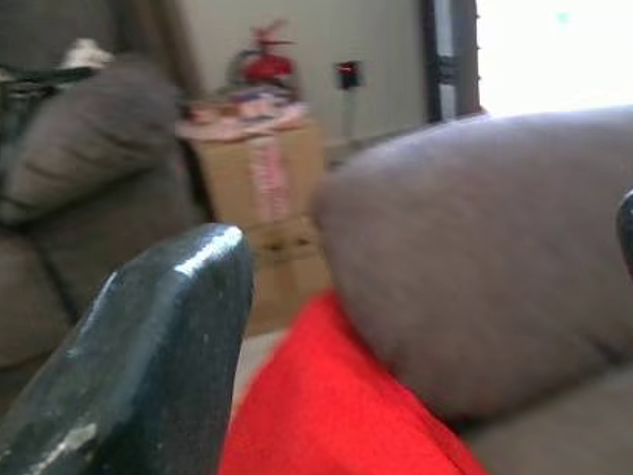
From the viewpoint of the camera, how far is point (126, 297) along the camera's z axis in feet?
0.24

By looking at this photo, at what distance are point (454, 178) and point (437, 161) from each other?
0.085 ft

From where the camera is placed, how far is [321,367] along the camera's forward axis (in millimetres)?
459

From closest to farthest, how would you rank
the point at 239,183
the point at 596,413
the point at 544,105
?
the point at 596,413
the point at 544,105
the point at 239,183

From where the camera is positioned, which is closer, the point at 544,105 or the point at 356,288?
the point at 356,288

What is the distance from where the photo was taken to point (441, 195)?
0.45 metres

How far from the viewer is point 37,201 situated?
89.0 centimetres

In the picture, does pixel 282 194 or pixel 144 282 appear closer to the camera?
pixel 144 282

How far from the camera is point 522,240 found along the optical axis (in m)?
0.42

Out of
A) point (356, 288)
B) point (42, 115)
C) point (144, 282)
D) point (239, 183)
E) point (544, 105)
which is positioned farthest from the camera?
point (239, 183)

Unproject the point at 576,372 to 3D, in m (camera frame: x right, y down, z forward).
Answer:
(0.178, 0.093, 0.409)

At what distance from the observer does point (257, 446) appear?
455 millimetres

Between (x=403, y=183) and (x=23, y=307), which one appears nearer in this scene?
(x=403, y=183)

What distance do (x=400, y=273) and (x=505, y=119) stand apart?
7.29 inches

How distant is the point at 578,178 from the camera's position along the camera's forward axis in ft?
1.47

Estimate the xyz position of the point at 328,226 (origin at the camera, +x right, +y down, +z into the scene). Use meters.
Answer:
(0.011, -0.008, 0.509)

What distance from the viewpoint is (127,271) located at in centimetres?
7.8

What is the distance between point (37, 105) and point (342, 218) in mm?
693

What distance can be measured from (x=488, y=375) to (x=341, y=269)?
0.14 metres

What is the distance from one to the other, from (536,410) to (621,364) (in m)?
0.07

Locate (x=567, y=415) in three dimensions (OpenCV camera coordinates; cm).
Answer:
(16.6, 11.8, 39.4)

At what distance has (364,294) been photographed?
0.45 m

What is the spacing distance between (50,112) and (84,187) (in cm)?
12.9
